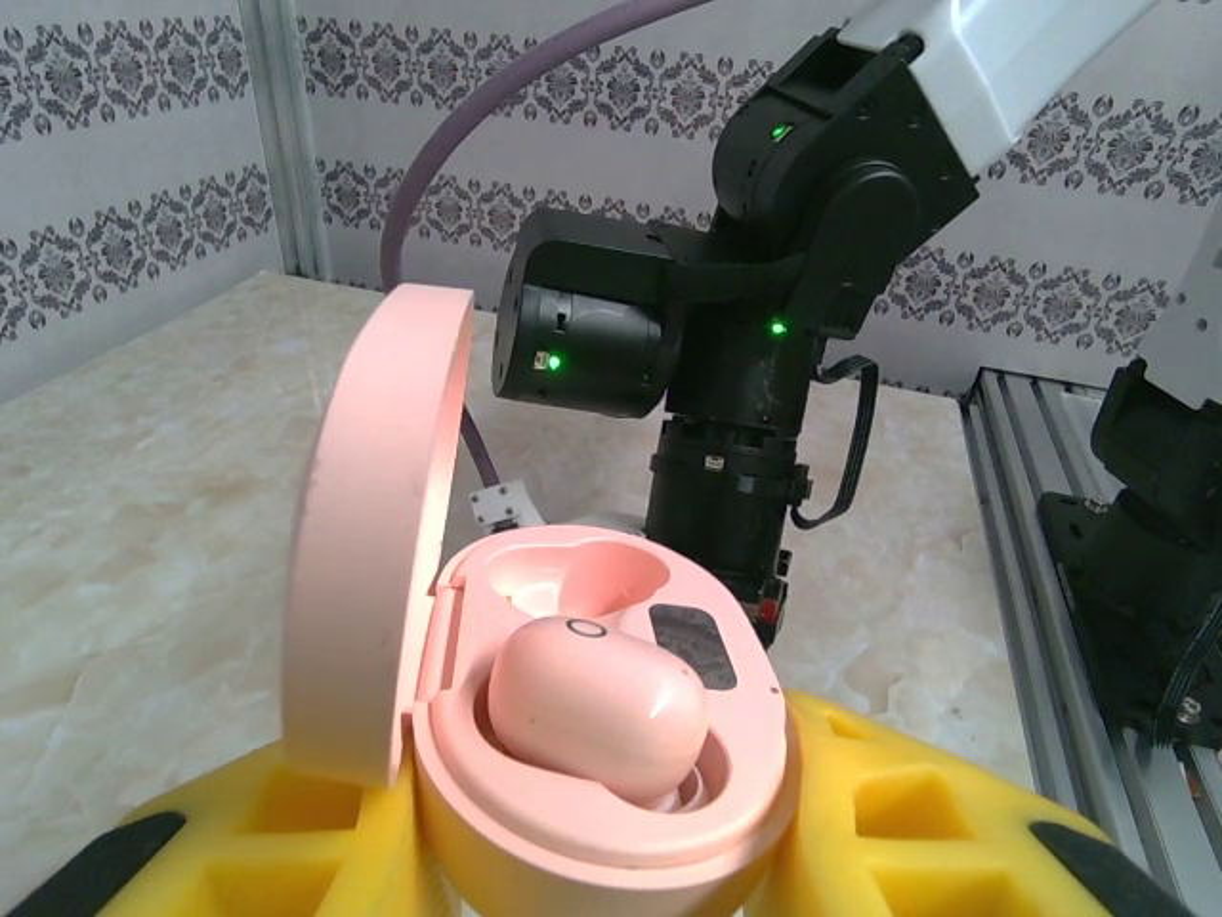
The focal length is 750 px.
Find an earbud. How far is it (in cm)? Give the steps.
Pixel: (592, 702)
Edge pixels: (493, 666), (702, 745)
Size in pixels = √((702 - 493)² + (745 - 666)²) = 223 px
Actual size ≈ 2.2 cm
Depth = focal length · actual size / size in pixels = 750 · 2.2 / 223 = 7.4 cm
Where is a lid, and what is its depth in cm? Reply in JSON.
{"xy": [375, 495], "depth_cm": 6.4}
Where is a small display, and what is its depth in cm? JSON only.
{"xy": [684, 631], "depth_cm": 9.1}
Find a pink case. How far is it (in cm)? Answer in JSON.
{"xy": [392, 648], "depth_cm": 6.5}
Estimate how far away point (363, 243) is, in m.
0.838
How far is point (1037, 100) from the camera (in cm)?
23.9
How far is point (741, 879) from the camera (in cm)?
6.8
